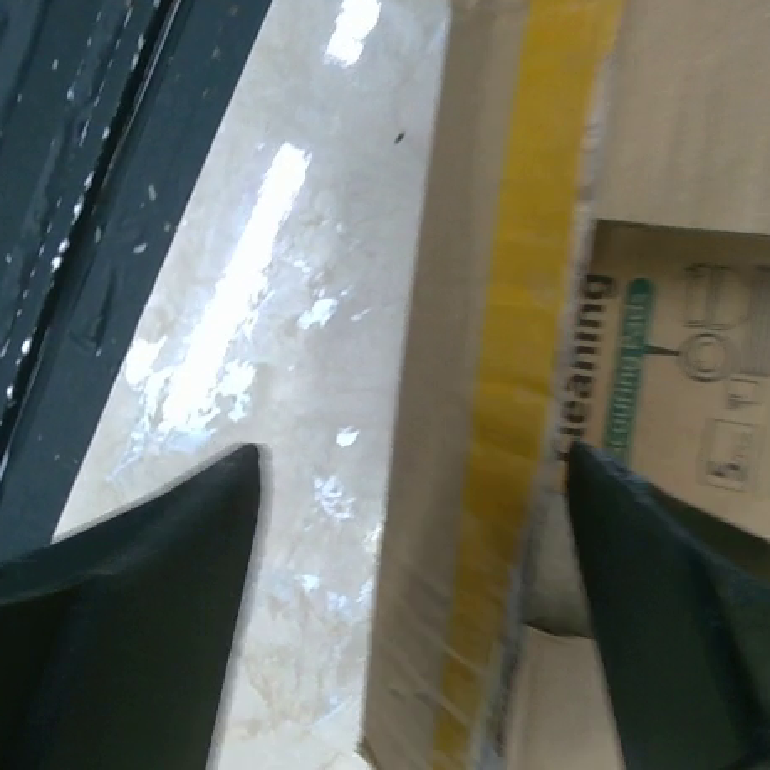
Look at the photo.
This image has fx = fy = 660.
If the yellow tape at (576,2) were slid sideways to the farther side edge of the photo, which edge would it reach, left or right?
Left

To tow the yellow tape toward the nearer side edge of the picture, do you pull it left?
No

